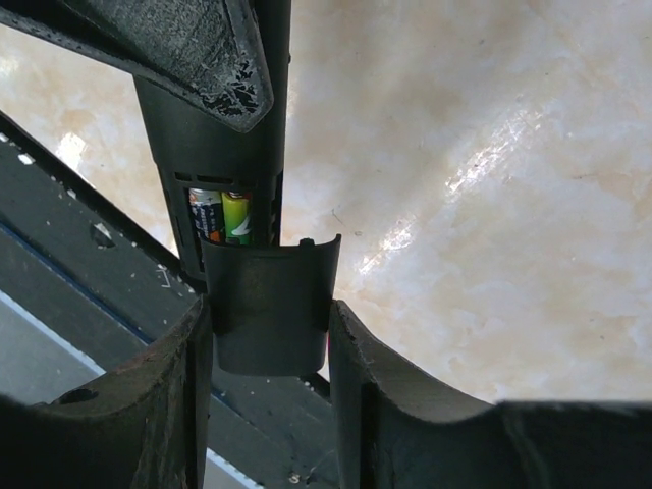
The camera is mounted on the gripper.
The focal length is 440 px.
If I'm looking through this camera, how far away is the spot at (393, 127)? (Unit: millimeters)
214

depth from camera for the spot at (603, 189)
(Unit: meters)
0.211

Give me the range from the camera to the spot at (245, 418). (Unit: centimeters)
31.8

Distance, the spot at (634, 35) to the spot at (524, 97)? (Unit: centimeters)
4.2

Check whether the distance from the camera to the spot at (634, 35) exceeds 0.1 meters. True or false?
true

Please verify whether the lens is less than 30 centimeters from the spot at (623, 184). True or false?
true

